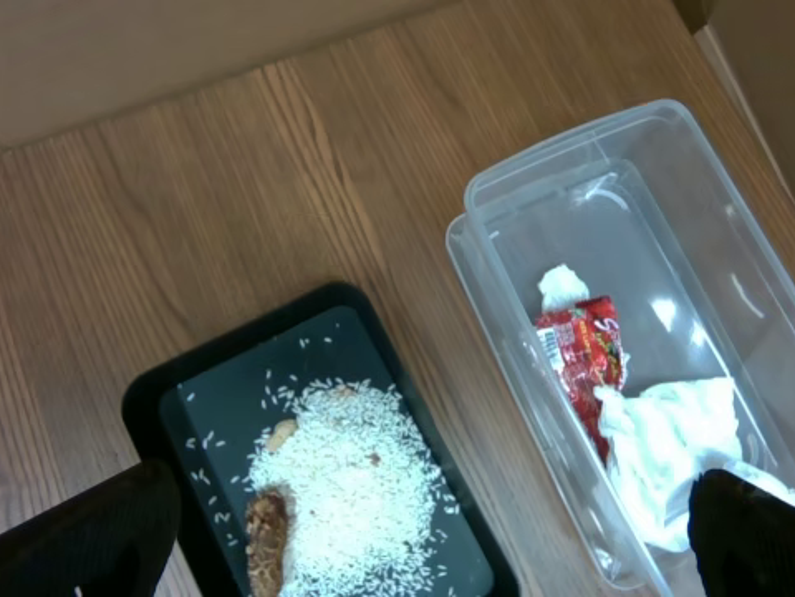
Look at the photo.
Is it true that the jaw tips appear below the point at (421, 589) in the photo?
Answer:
no
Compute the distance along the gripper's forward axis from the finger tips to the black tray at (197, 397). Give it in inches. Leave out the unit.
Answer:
10.2
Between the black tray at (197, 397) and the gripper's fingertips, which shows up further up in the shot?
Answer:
the black tray at (197, 397)
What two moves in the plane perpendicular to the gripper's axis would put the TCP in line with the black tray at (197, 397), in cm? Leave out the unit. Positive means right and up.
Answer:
[-18.1, -17.0]
